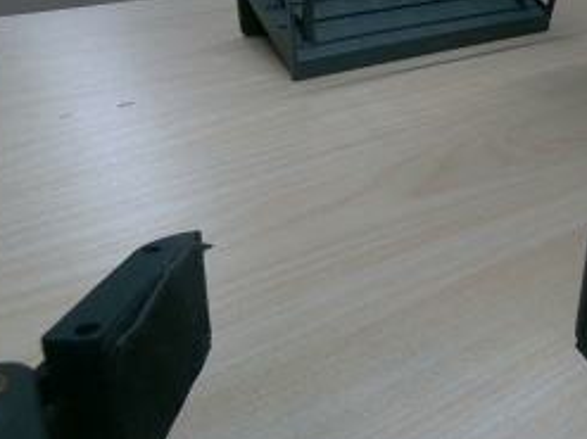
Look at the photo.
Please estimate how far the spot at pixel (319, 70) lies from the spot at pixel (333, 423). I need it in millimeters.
299 millimeters
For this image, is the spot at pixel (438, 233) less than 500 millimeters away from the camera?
yep
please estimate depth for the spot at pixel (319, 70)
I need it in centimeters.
41.0 centimeters
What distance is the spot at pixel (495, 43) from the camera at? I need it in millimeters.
465 millimeters
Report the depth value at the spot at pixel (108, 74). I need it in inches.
17.1 inches
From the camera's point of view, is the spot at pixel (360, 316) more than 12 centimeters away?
yep
